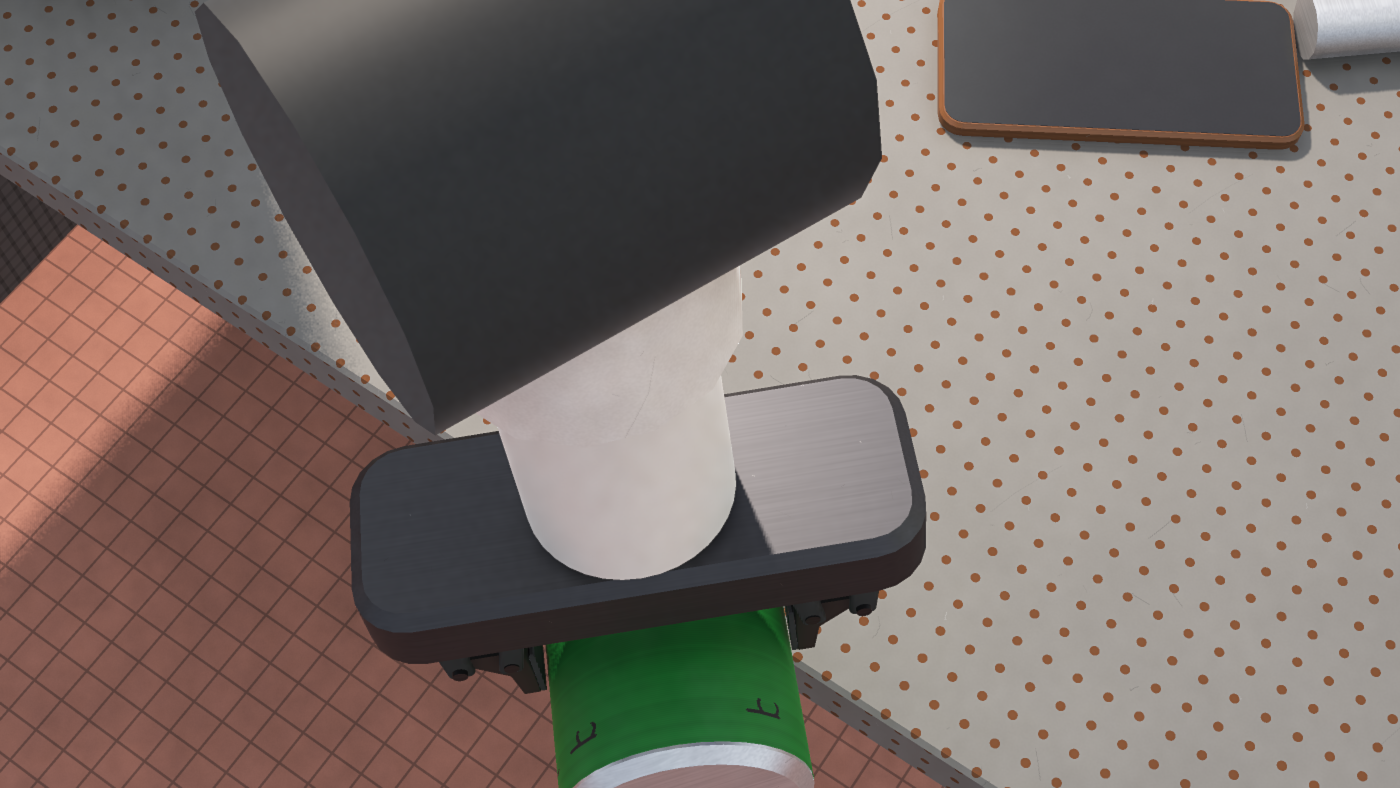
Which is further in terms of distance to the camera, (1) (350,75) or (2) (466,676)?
(2) (466,676)

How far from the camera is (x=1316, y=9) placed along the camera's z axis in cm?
74.9

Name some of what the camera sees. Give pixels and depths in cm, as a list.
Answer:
- phone (1121,71): 75.8 cm

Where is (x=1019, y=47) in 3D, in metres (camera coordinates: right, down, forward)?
(0.130, -0.141, 0.763)

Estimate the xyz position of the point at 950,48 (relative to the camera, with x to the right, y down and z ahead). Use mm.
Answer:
(102, -141, 763)

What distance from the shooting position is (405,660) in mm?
500

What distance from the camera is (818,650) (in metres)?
0.66

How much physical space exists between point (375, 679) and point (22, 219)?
1.550ft

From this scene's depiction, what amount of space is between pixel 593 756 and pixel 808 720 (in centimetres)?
86.2

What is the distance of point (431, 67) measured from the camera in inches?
12.95

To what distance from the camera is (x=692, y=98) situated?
0.34 m

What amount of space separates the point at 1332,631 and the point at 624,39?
427 mm

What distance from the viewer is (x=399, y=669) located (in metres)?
1.38

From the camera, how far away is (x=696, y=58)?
0.34 metres

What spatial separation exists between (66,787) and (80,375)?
13.16 inches

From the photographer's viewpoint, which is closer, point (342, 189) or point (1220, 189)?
point (342, 189)

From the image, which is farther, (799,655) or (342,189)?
(799,655)

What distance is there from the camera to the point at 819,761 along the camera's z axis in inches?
53.26
